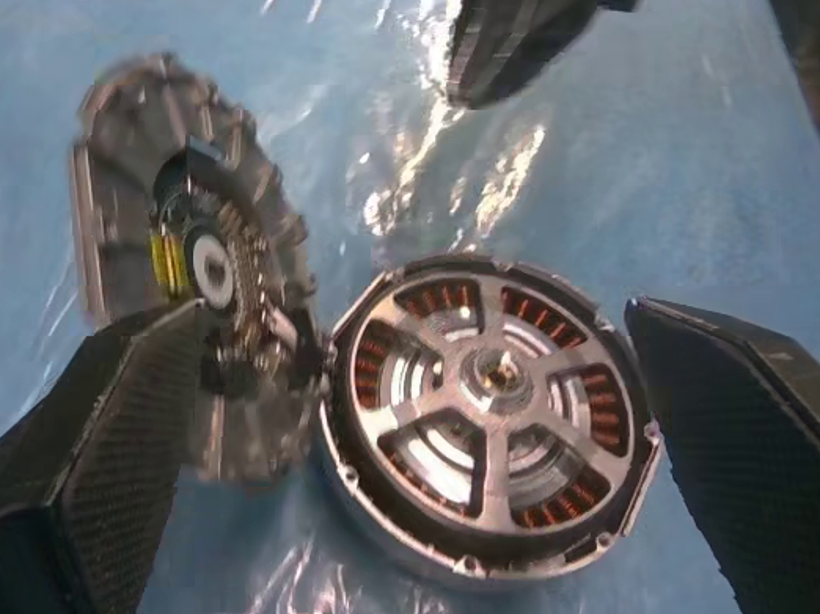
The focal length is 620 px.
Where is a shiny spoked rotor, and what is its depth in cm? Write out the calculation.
Pixel: (490, 434)
Opposite edges: (333, 396), (655, 447)
Apparent size = √((655 - 333)² + (447 - 396)²) = 326 px
Actual size ≈ 8.7 cm
Depth = focal length · actual size / apparent size = 620 · 8.7 / 326 = 16.5 cm
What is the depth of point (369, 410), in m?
0.165
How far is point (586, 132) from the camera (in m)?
0.283
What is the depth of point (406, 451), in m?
0.161
